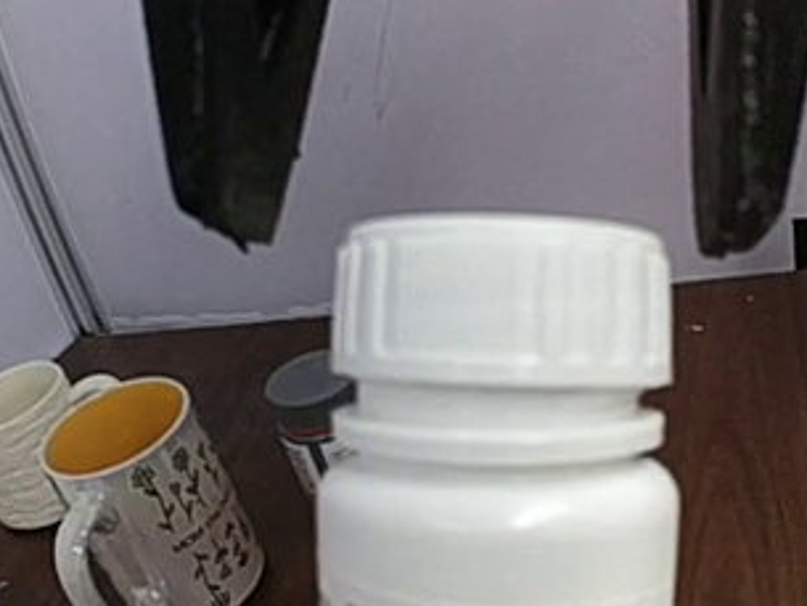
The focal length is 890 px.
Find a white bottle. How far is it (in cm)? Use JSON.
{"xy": [496, 530], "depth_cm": 6.3}
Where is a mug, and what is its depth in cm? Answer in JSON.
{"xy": [154, 512], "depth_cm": 40.5}
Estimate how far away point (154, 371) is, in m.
0.730
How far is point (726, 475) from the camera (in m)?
0.471
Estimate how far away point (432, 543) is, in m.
0.063
